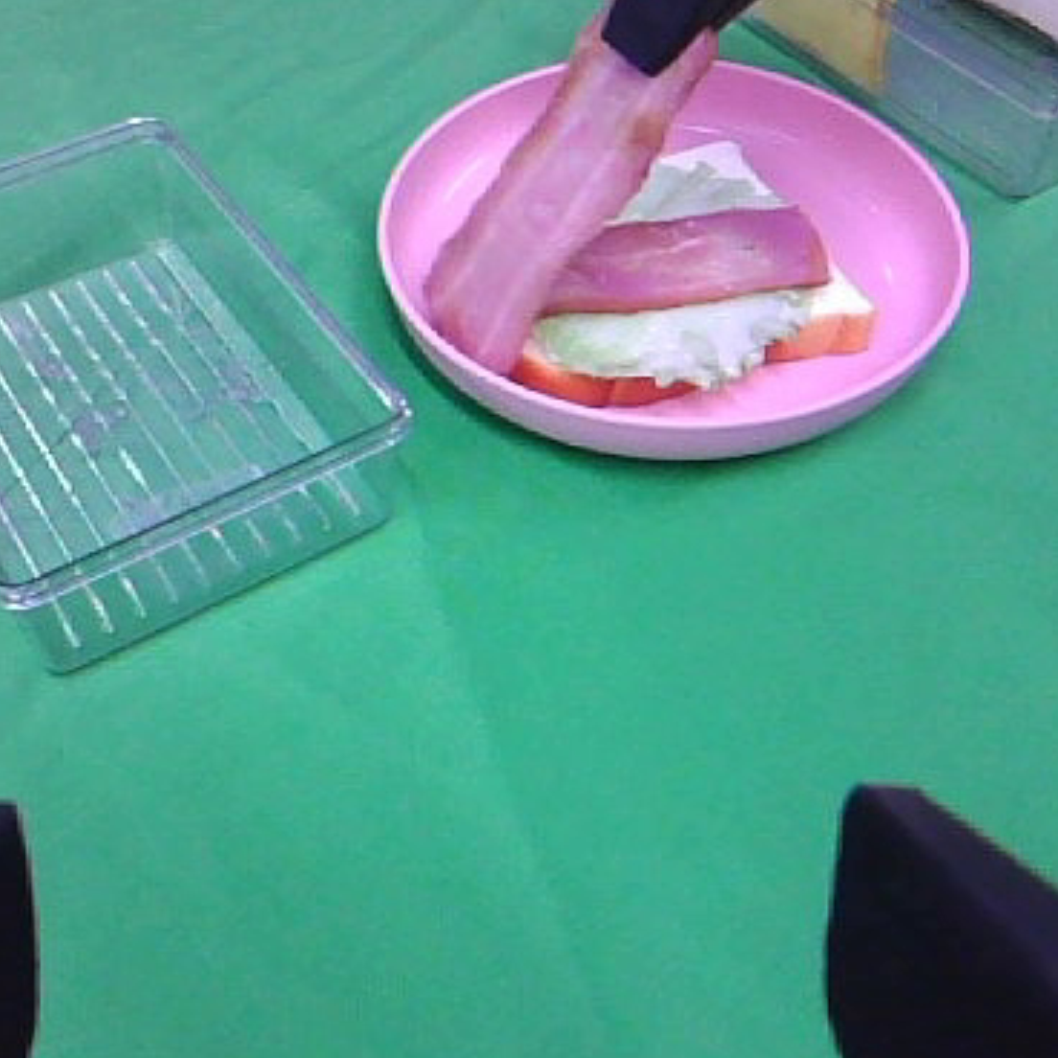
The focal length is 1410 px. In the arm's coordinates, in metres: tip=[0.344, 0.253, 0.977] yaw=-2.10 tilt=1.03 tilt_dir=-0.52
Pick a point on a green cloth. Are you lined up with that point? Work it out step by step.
Green cloth: at (435, 849)
Going straight down, the gripper lands: below the image
Error right in the image ≈ 0.004 m
Error up in the image ≈ 0.123 m
Image right, in the arm's axes = (cos(yaw), sin(yaw)) = (cos(-2.10), sin(-2.10)) = (-0.505, -0.863)
Image up, in the arm's axes = (-sin(yaw), cos(yaw)) = (0.863, -0.505)
Move = error right × image right + error up × image up = 0.004 × (-0.505, -0.863) + 0.123 × (0.863, -0.505) = (0.104, -0.066) m
Goal = tip + move = (0.344, 0.253) + (0.104, -0.066) = (0.448, 0.187) m
Length of the move = √(0.104² + (-0.066)²) = 0.123 m
Lined up (within 0.02 m)? 0.123 ≥ 0.02, so no
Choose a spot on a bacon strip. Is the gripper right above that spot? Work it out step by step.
Bacon strip: at (587, 153)
Going straight down, the gripper lands: below the image
Error right in the image ≈ 0.054 m
Error up in the image ≈ 0.322 m
Image right, in the arm's axes = (cos(yaw), sin(yaw)) = (cos(-2.10), sin(-2.10)) = (-0.505, -0.863)
Image up, in the arm's axes = (-sin(yaw), cos(yaw)) = (0.863, -0.505)
Move = error right × image right + error up × image up = 0.054 × (-0.505, -0.863) + 0.322 × (0.863, -0.505) = (0.251, -0.209) m
Goal = tip + move = (0.344, 0.253) + (0.251, -0.209) = (0.595, 0.044) m
Length of the move = √(0.251² + (-0.209)²) = 0.327 m
Lined up (within 0.02 m)? 0.327 ≥ 0.02, so no
